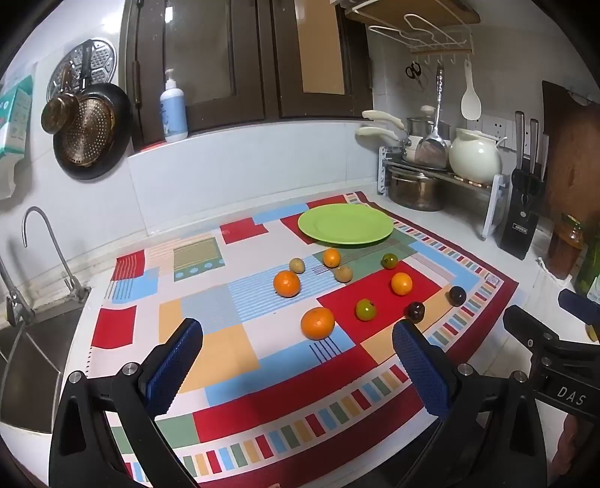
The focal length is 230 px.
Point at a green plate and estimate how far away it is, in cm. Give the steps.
Pixel: (338, 222)
Edges: (297, 224), (392, 224)
Apparent size = 392 - 297 = 95 px
Real size ≈ 22.0 cm
Distance from the camera = focal length * real size / apparent size = 230 * 22.0 / 95 = 53.3 cm
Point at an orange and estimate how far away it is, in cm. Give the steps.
Pixel: (317, 322)
Edges: (300, 323), (334, 323)
Apparent size = 334 - 300 = 34 px
Real size ≈ 3.9 cm
Distance from the camera = focal length * real size / apparent size = 230 * 3.9 / 34 = 26.4 cm
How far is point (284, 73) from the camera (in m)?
0.505
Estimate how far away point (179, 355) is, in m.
0.081
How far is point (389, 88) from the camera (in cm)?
58.4
